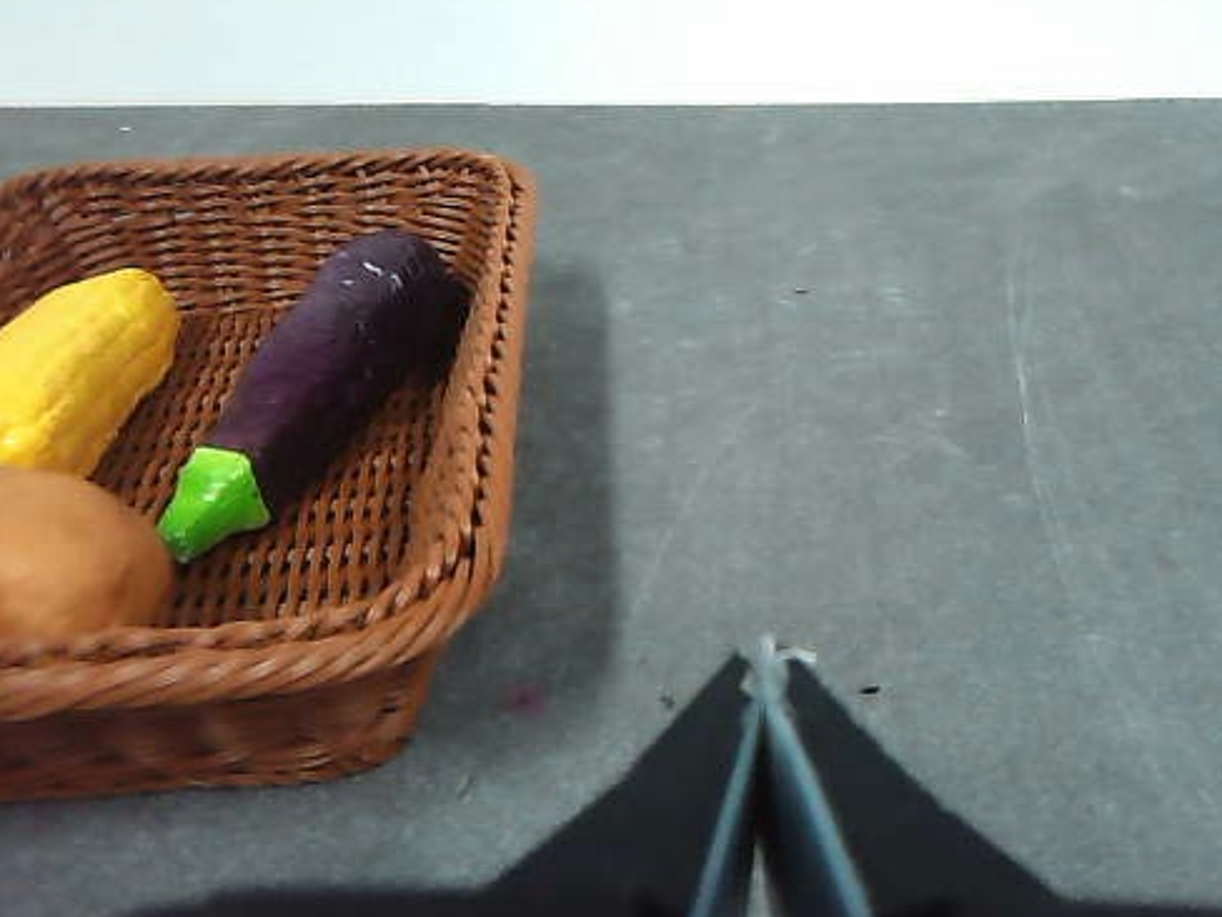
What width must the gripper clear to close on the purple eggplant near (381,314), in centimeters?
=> about 3.8 centimeters
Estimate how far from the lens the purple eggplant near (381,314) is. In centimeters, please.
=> about 37.4 centimeters
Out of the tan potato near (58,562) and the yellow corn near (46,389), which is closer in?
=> the tan potato
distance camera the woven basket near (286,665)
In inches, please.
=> about 8.5 inches
